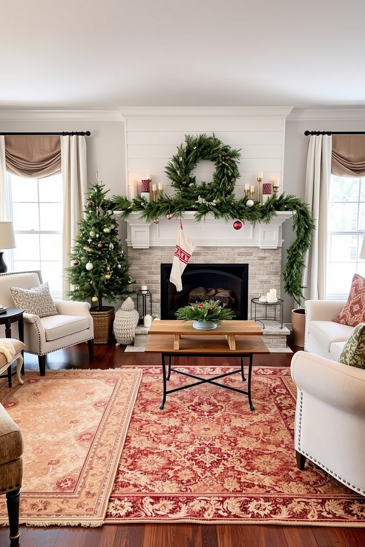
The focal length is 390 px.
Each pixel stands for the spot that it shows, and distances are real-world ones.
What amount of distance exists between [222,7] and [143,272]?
312 centimetres

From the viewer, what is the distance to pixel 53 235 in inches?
209

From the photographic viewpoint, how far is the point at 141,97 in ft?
14.3

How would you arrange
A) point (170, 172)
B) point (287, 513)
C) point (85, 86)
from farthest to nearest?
point (170, 172) > point (85, 86) > point (287, 513)

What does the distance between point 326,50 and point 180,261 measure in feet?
7.89

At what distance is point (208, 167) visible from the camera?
4844 mm

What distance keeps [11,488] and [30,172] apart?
4209mm

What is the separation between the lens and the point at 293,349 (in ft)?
15.1

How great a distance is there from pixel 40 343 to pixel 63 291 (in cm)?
154

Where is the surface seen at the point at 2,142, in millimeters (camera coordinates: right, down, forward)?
(-2287, -1664, 5012)

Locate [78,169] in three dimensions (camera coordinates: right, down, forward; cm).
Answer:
(-133, -133, 503)

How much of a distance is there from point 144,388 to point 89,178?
2964 millimetres

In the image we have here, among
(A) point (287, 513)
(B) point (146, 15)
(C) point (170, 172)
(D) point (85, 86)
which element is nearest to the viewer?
(A) point (287, 513)

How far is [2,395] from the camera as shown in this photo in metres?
3.29

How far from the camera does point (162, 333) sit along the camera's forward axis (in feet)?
10.1

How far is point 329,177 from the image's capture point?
491 centimetres

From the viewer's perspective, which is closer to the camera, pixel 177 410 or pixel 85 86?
pixel 177 410

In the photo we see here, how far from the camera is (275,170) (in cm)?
484

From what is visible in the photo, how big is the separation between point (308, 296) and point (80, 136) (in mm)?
3574

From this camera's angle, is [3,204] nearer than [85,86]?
No

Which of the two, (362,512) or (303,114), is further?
(303,114)

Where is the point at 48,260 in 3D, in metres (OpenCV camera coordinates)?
(-1.81, -0.18, 5.34)

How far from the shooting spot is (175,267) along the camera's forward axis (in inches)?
174
